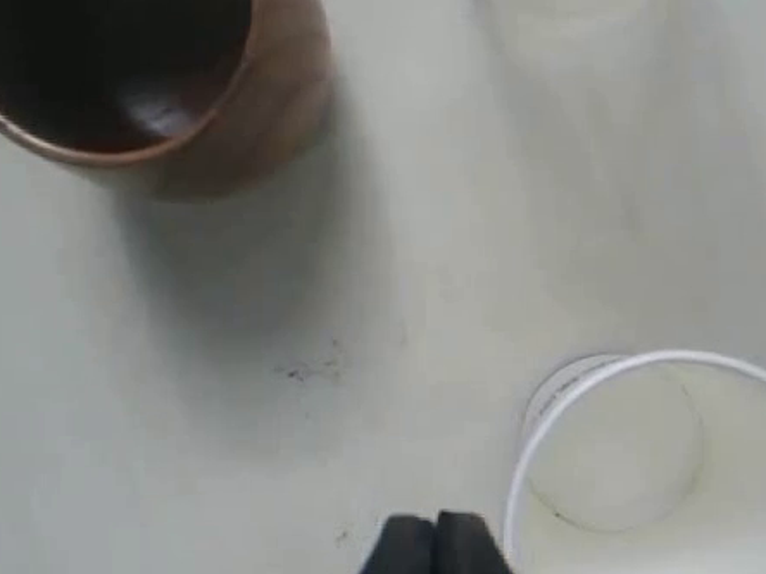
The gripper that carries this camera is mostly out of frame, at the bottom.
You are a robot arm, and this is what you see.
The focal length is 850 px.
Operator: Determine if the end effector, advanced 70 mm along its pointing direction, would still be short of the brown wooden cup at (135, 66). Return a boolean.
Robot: True
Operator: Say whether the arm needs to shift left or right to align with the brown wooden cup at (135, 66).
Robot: Left.
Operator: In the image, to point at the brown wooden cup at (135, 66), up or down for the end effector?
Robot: Up.
